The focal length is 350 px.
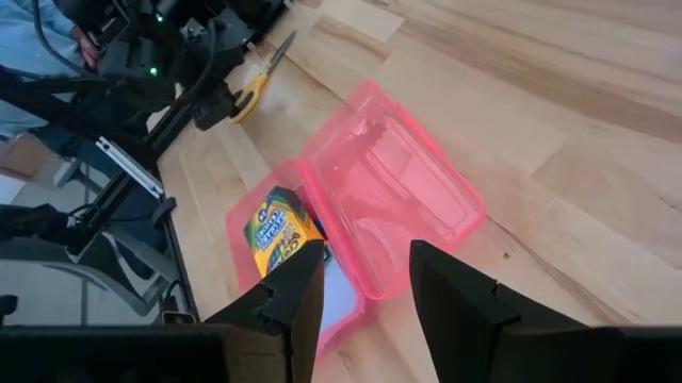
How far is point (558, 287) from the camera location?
0.800 feet

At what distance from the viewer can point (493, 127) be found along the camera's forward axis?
1.060ft

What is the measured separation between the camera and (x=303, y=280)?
0.247 feet

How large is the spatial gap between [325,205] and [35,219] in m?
0.673

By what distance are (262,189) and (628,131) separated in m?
0.364

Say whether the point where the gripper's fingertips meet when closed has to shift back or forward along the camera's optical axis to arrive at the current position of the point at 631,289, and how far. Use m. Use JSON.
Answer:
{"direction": "forward", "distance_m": 0.113}

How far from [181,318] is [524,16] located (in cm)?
51.8

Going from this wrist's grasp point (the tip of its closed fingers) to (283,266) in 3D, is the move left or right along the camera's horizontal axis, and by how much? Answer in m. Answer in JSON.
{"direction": "left", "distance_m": 0.024}

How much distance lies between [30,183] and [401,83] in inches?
227.44

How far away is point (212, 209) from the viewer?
0.533m

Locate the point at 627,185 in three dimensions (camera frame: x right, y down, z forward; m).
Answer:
(0.207, -0.006, 0.246)

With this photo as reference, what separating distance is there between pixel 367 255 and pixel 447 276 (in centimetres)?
26.7

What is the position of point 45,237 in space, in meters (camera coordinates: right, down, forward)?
(-0.603, 0.089, 0.700)

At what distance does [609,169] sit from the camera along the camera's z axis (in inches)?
10.09

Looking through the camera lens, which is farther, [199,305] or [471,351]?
[199,305]

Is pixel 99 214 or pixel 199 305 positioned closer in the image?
pixel 199 305

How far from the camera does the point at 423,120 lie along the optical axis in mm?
373

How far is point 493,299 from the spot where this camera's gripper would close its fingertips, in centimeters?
4.6

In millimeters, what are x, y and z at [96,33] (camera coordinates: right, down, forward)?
(-287, -190, 404)

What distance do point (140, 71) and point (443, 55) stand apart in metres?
0.350

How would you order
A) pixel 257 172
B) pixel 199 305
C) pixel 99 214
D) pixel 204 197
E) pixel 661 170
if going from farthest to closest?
pixel 99 214 > pixel 204 197 > pixel 257 172 > pixel 199 305 > pixel 661 170

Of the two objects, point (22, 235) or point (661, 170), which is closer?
point (661, 170)

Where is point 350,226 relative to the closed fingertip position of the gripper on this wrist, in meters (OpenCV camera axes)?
(0.001, 0.016, 0.261)

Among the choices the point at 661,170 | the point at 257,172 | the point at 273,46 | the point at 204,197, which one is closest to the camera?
the point at 661,170

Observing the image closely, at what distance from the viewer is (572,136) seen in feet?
0.920

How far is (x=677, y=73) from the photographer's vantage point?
257mm

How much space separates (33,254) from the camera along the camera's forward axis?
67.8 cm
